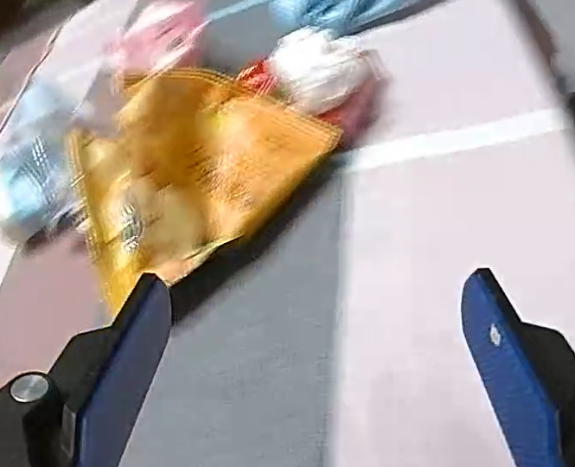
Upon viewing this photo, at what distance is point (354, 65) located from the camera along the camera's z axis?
0.888 ft

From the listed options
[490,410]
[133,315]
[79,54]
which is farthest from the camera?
[79,54]

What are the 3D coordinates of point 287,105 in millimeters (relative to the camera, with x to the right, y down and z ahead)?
(0, -69, 281)

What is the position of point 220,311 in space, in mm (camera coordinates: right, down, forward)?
(-34, 40, 266)

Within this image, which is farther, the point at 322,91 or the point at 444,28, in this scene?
the point at 444,28

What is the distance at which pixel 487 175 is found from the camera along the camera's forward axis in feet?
0.780

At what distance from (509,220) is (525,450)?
0.518 feet

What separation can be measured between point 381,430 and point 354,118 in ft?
0.546

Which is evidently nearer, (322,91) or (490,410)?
(490,410)

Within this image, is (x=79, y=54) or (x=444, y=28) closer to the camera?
(x=444, y=28)

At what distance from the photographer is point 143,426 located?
24.7 centimetres

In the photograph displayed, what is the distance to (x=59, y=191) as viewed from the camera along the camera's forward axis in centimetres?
34.9

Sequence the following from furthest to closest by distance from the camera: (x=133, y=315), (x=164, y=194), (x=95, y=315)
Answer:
(x=95, y=315)
(x=164, y=194)
(x=133, y=315)

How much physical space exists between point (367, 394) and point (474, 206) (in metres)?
0.097

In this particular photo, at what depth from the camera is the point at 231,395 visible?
9.32 inches

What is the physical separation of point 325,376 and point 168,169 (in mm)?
125

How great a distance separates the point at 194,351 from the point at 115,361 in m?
0.172

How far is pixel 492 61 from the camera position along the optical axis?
274 mm

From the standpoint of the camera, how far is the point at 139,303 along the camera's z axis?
10.9 centimetres

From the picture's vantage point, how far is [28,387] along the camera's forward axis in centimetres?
8.0

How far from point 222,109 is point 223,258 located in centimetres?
8.1

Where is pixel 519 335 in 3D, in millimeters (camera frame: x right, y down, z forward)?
(42, 20, 92)

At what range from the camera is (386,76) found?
1.007 feet
